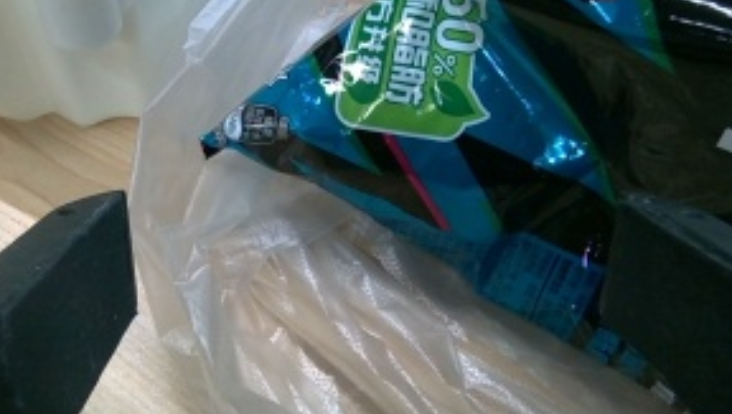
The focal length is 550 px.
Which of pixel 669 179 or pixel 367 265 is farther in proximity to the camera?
pixel 367 265

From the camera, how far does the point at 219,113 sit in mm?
154

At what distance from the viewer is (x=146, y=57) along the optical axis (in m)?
0.164

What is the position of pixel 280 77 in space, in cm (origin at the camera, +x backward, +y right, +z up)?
(-13.9, -2.2, 3.3)

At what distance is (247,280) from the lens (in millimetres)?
158

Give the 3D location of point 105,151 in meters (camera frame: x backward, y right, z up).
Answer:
(-0.179, -0.088, 0.019)

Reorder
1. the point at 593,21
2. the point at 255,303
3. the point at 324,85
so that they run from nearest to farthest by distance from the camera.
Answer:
the point at 593,21, the point at 324,85, the point at 255,303

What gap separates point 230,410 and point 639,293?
101 millimetres

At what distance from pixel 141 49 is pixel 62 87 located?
0.028 m

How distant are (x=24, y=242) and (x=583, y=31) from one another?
0.111m

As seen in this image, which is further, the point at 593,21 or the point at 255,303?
the point at 255,303

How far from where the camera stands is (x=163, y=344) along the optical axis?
14.8cm

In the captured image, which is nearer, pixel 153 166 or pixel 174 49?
pixel 153 166

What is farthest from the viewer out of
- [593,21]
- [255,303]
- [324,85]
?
[255,303]

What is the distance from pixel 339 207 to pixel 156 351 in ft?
0.224

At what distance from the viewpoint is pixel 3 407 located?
0.196ft

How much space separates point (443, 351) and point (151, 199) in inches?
3.63

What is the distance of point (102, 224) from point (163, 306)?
73mm

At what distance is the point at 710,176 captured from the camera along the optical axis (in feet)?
0.385

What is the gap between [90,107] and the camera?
17.3 cm

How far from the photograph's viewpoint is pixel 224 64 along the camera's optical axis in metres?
0.149

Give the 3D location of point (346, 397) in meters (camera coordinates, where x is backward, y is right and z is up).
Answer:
(-0.149, -0.005, -0.051)

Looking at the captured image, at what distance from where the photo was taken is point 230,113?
157mm
